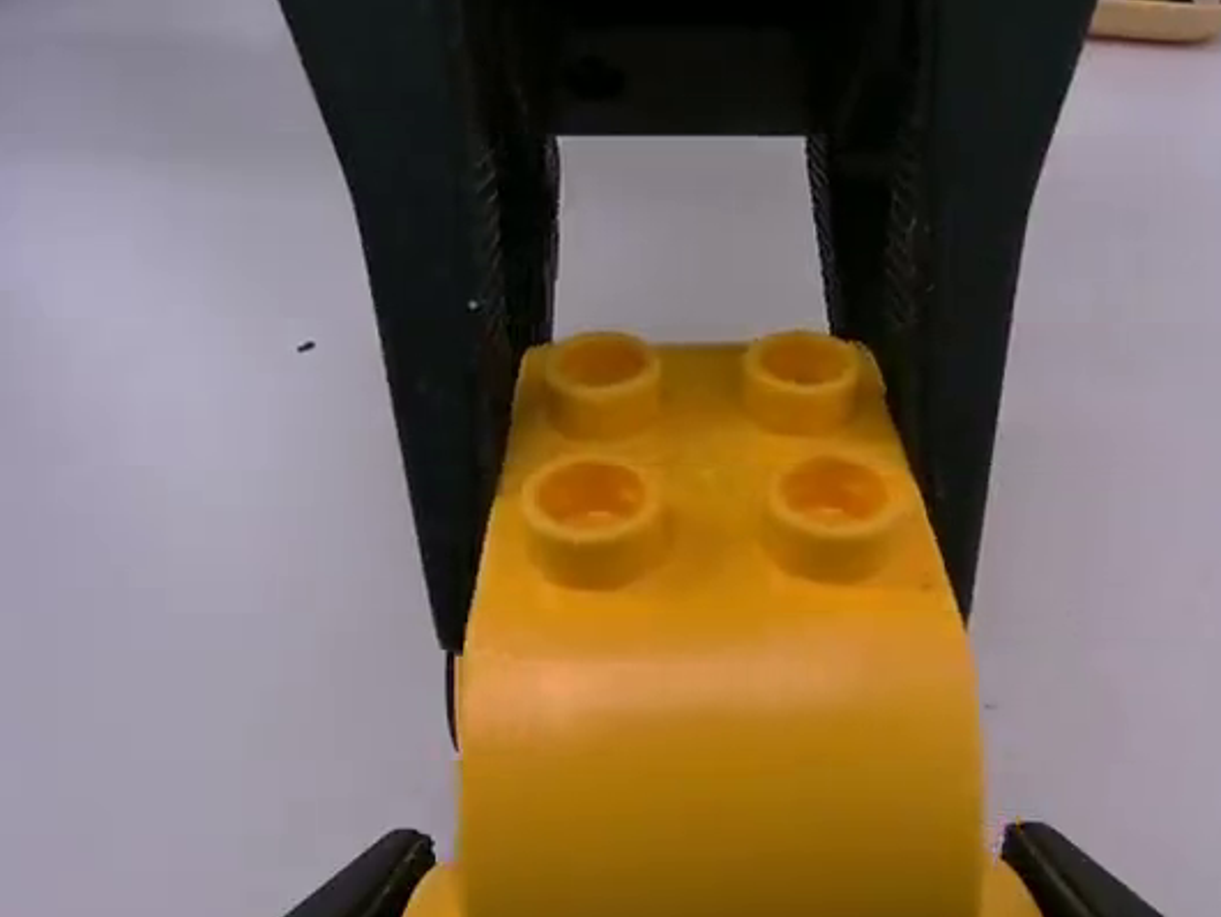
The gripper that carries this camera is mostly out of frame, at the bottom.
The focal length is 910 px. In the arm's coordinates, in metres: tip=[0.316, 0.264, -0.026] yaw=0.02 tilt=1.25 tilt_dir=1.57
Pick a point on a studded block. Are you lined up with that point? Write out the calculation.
Studded block: pixel (722, 802)
Spot straight below the gripper: (730, 881)
Gap right in the image ≈ -0.003 m
Gap up in the image ≈ -0.011 m (as if seen from straight overhead; perspective puts the point's pixel above the landing spot)
Image right, in the arm's axes = (cos(yaw), sin(yaw)) = (cos(0.02), sin(0.02)) = (1.000, 0.020)
Image up, in the arm's axes = (-sin(yaw), cos(yaw)) = (-0.020, 1.000)
Move = gap right * image right + gap up * image up = -0.003 * (1.000, 0.020) + (-0.011) * (-0.020, 1.000) = (-0.003, -0.011) m
Goal = tip + move = (0.316, 0.264) + (-0.003, -0.011) = (0.313, 0.253) m
Distance to move = sqrt((-0.003)^2 + (-0.011)^2) = 0.011 m
Lined up (within 0.02 m)? 0.011 < 0.02, so yes
